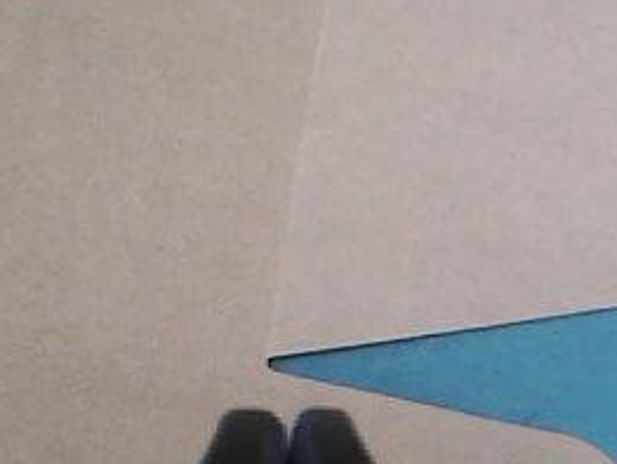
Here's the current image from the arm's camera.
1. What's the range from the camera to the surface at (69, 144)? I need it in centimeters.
I'd estimate 30.2 cm.
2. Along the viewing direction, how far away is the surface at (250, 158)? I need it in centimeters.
I'd say 30.1 cm.
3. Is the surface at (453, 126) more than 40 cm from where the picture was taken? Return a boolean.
False
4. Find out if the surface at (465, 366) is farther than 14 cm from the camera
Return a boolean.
True
